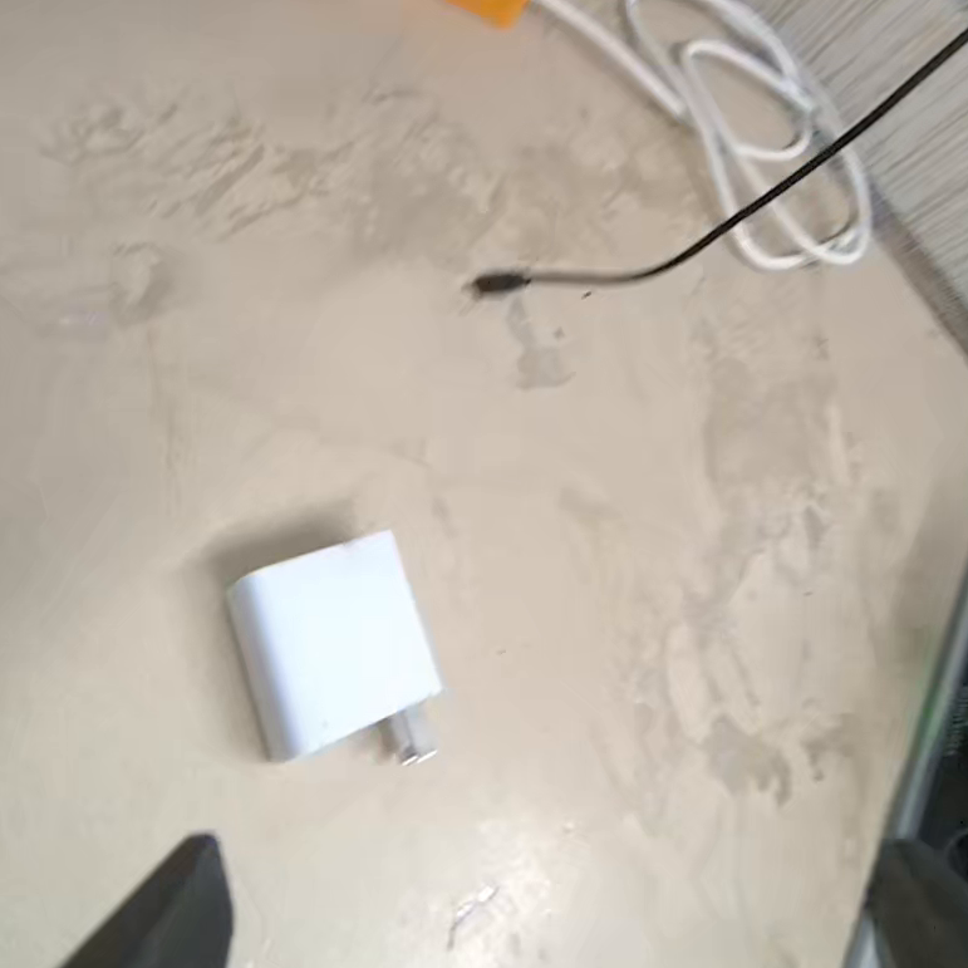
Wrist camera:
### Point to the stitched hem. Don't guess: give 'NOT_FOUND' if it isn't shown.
NOT_FOUND

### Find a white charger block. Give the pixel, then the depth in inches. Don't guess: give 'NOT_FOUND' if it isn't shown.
(334, 644), 10 inches

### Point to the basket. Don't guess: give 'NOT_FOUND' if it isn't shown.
NOT_FOUND

